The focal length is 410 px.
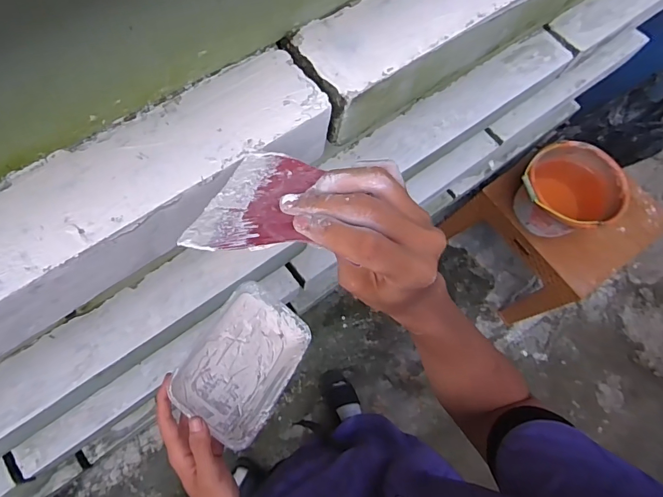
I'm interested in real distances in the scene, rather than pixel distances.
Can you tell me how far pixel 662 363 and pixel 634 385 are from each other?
153 millimetres

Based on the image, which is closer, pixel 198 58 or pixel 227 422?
pixel 198 58

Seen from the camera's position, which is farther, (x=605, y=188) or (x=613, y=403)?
(x=613, y=403)

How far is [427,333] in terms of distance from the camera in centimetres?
33.0

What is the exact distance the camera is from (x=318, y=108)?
1.144ft

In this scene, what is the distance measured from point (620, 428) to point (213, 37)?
1.846m

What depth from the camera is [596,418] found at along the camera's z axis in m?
1.590

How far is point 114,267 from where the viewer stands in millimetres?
322

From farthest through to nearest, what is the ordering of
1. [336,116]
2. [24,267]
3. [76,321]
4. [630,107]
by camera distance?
[630,107], [76,321], [336,116], [24,267]

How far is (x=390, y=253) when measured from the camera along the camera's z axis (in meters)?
0.227

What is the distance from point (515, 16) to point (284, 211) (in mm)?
372

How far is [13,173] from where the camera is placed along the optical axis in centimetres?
29.3

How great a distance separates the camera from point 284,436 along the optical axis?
1.439 meters

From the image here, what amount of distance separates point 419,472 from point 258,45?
521mm

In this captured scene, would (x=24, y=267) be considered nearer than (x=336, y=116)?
Yes

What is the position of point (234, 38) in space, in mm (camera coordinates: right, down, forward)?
(-80, -172, 332)

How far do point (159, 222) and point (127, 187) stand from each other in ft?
0.118

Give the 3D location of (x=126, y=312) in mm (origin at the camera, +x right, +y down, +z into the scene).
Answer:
(-275, 85, 532)

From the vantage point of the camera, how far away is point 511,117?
1089 millimetres

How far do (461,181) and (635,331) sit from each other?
105.0cm

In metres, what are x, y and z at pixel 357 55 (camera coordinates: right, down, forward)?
(0.023, -0.173, 0.373)

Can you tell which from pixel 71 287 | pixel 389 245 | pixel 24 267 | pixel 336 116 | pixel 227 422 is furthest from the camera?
pixel 227 422

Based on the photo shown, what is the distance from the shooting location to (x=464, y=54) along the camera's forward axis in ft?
1.451
